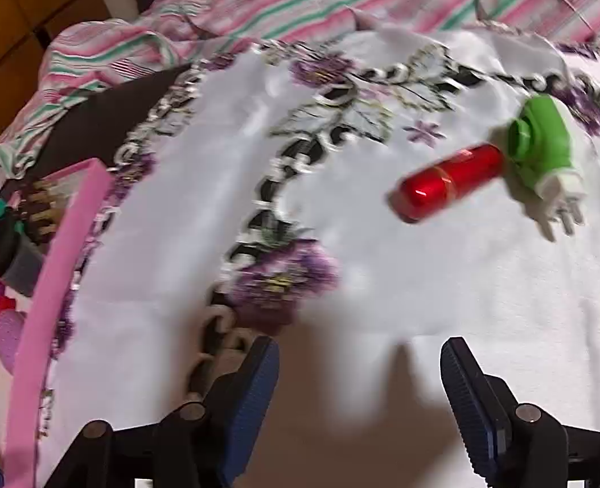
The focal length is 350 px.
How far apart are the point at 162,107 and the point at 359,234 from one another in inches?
10.78

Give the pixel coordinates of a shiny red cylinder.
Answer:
(447, 189)

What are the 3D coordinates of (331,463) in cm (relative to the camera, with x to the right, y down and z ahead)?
(1.0, 9.7, 13.3)

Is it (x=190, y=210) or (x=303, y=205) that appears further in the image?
(x=190, y=210)

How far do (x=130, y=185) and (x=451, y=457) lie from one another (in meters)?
0.296

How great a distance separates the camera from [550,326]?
0.139m

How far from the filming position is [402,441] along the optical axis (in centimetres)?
13.1

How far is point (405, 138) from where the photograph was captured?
0.226m

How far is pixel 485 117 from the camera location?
8.78 inches

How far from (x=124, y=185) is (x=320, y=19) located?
38.7cm

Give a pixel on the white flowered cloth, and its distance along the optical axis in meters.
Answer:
(475, 285), 0.163 meters

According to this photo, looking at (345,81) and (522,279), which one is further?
(345,81)

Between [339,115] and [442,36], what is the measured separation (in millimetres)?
157

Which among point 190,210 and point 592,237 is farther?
point 190,210

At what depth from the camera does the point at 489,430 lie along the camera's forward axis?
6.3 centimetres

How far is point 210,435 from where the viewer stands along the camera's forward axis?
7.2cm

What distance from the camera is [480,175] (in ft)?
0.591

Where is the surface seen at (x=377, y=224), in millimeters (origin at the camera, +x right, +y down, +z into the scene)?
(44, -11, 195)

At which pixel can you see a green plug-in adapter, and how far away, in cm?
[541, 143], 15.5 cm

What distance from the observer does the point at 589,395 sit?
11.3 centimetres
